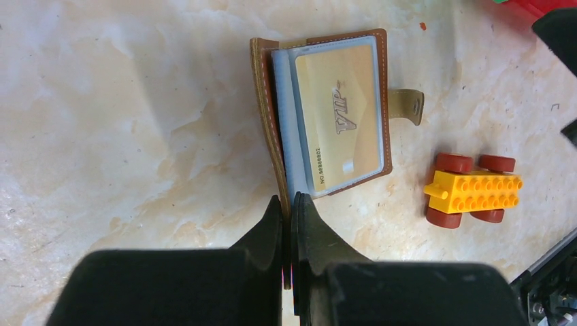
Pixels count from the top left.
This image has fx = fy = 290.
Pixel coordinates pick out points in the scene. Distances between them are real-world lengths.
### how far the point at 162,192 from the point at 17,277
75 millimetres

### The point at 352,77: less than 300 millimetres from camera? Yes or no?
Yes

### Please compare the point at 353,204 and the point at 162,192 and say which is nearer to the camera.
The point at 162,192

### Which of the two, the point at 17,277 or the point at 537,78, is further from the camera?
The point at 537,78

